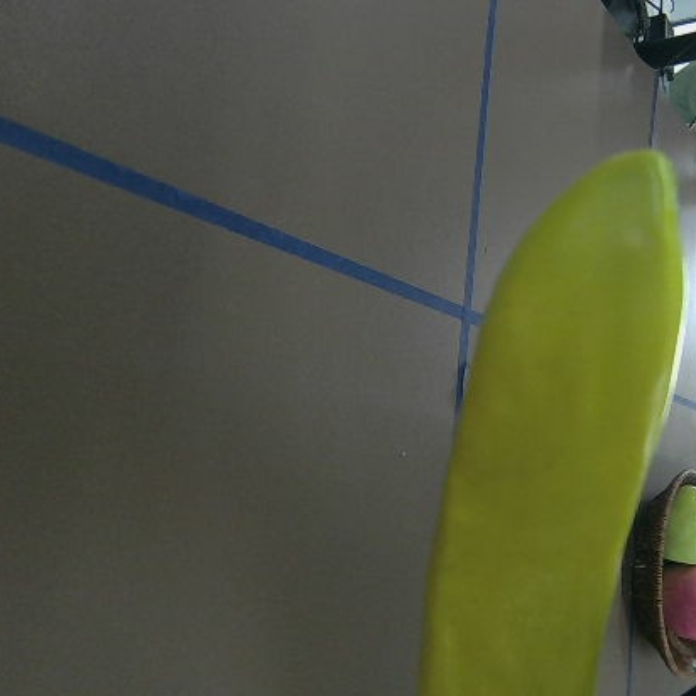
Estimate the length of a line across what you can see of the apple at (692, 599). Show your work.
True span ≈ 8.0 cm
Edges: (692, 566), (692, 639)
Span in pixels = 639 - 566 = 73 px
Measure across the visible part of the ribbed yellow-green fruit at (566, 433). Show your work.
True span ≈ 3.1 cm
Edges: (464, 409), (651, 453)
Span in pixels = √((651 - 464)² + (453 - 409)²) = 192 px
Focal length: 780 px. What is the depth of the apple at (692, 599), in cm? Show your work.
Distance from the camera = focal length × true span / span in pixels = 780 × 8.0 / 73 = 85.5 cm
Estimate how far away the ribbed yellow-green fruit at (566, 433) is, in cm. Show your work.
Distance from the camera = focal length × true span / span in pixels = 780 × 3.1 / 192 = 12.6 cm
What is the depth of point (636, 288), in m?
0.122
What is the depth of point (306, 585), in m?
0.437
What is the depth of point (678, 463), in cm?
104.1
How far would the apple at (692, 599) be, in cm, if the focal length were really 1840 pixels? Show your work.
Distance from the camera = focal length × true span / span in pixels = 1840 × 8.0 / 73 = 201.6 cm
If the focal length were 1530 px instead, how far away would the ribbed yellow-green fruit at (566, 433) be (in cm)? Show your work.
Distance from the camera = focal length × true span / span in pixels = 1530 × 3.1 / 192 = 24.7 cm
